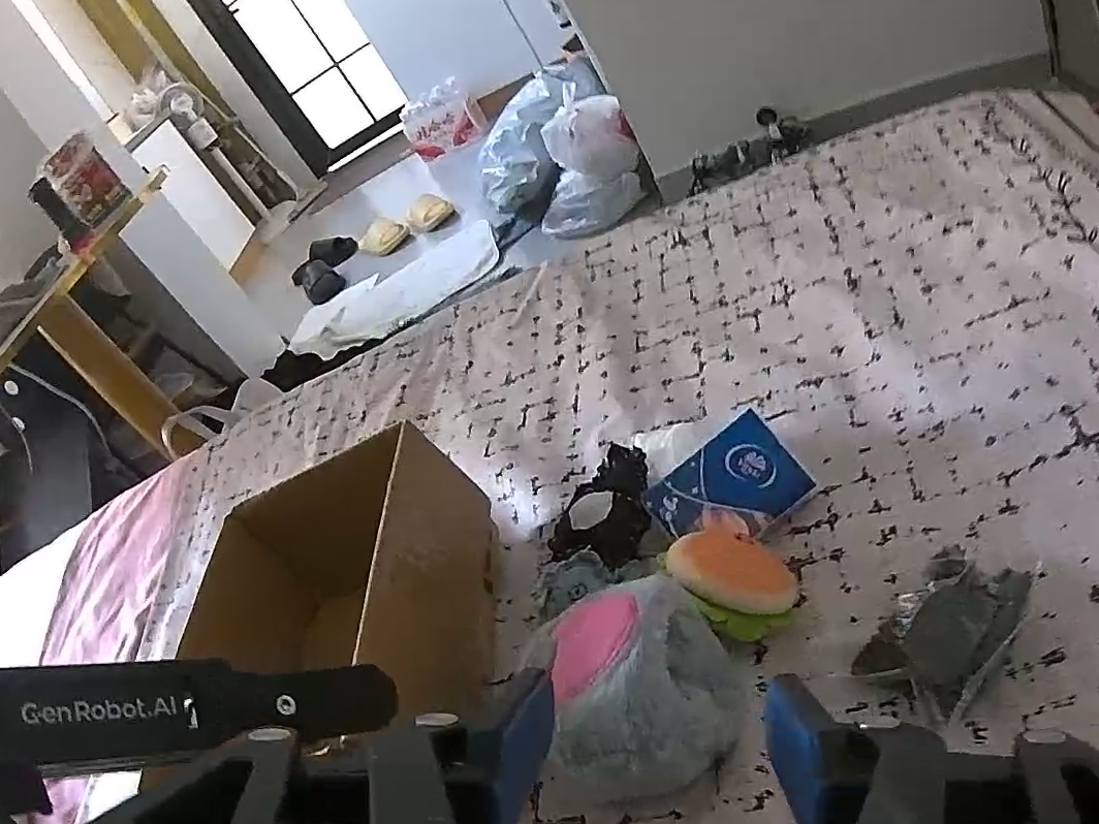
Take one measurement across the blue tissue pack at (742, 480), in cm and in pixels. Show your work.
Physical size ~ 6.8 cm
Endpoints: (676, 535), (784, 446)
Apparent size = sqrt((784 - 676)**2 + (535 - 446)**2) = 140 px
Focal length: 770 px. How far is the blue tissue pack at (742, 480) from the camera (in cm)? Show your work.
Distance from the camera = focal length * physical size / apparent size = 770 * 6.8 / 140 = 37.4 cm
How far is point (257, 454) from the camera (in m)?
0.670
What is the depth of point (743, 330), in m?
0.482
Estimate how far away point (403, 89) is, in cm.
235.7
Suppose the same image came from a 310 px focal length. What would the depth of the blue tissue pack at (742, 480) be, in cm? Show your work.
Distance from the camera = focal length * physical size / apparent size = 310 * 6.8 / 140 = 15.1 cm
